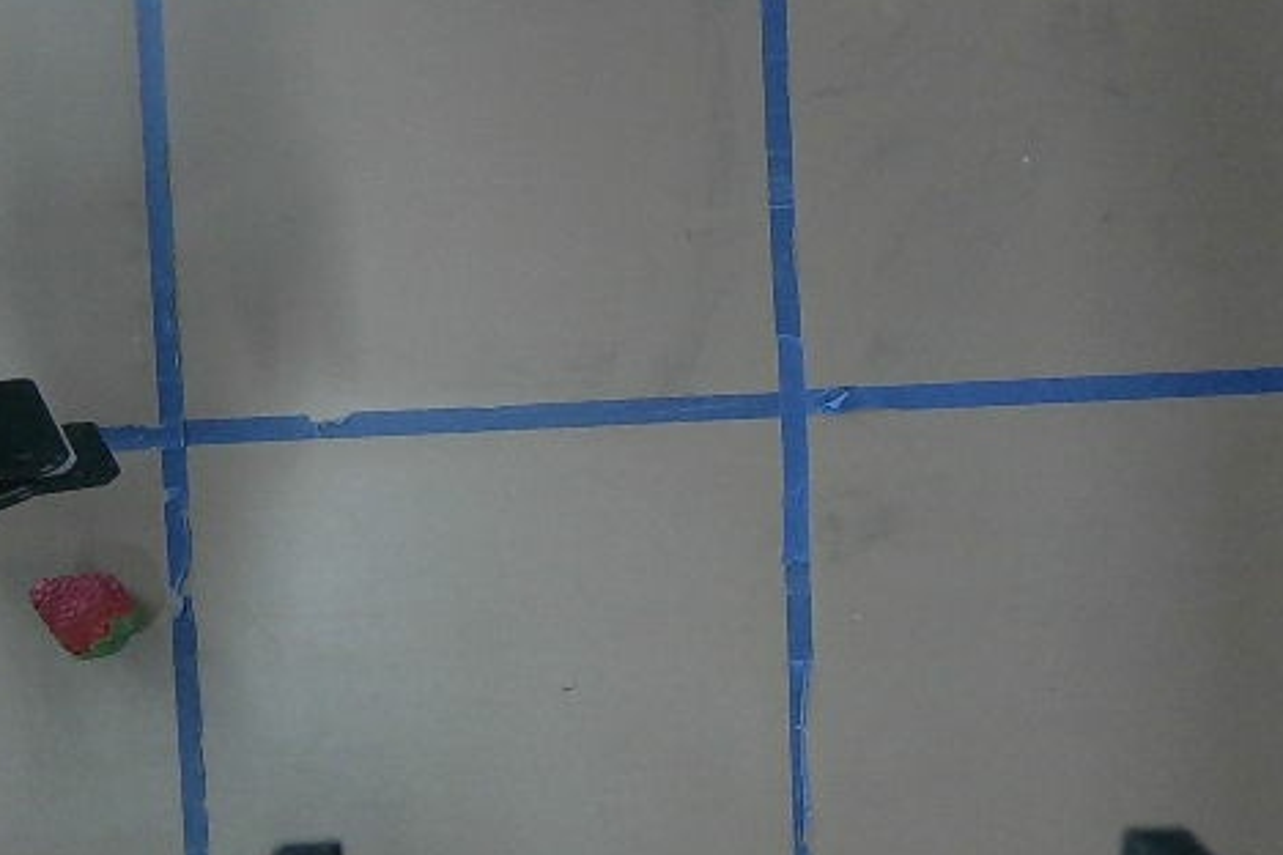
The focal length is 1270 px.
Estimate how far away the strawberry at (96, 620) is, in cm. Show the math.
Physical span ≈ 3.4 cm
Endpoints: (63, 576), (117, 648)
Span in the image = √((117 - 63)² + (648 - 576)²) = 90 px
Distance = focal length × physical span / span in the image = 1270 × 3.4 / 90 = 48.0 cm
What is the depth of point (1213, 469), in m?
0.49
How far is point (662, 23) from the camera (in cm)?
48.7
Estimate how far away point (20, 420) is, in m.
0.37
